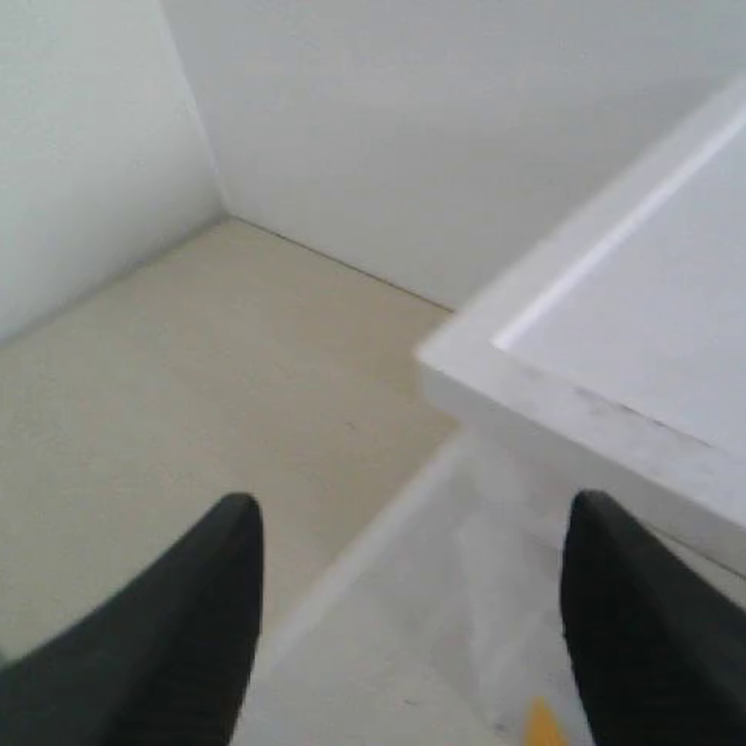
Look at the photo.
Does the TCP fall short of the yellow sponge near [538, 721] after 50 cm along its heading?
No.
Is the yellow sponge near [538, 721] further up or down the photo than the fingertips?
Down.
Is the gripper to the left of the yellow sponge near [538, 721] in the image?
Yes.
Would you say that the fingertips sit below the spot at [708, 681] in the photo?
No.
